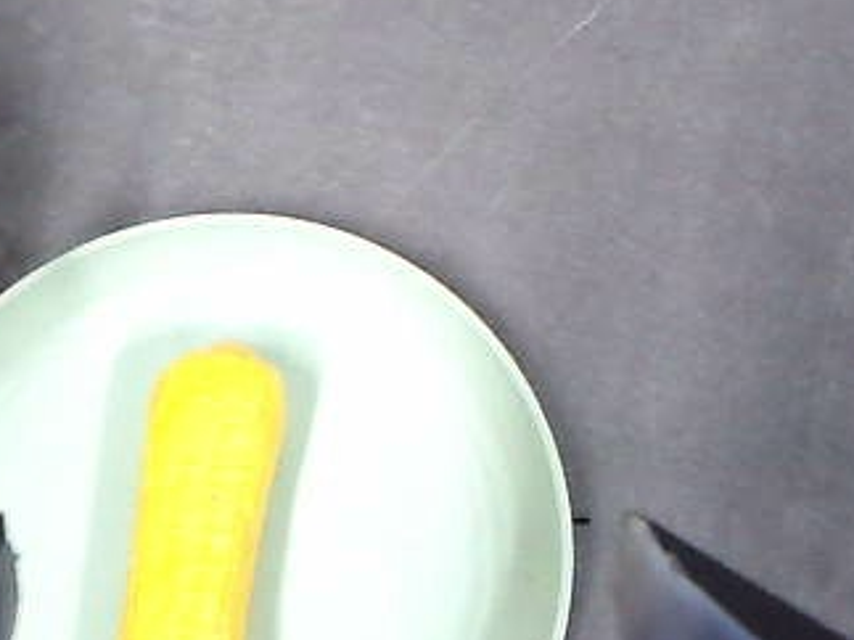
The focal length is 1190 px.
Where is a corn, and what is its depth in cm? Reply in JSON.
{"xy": [189, 585], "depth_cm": 31.8}
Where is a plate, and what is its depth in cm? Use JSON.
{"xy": [432, 480], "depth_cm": 36.3}
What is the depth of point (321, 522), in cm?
36.1
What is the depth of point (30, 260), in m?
0.404
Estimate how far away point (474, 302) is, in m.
0.393
